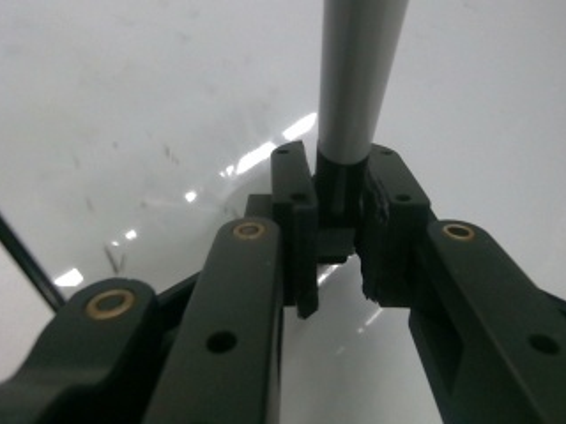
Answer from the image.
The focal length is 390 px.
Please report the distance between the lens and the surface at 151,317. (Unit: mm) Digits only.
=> 63
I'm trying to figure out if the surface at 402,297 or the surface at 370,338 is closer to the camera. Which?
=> surface at 402,297
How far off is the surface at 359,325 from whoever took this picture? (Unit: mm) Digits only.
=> 115
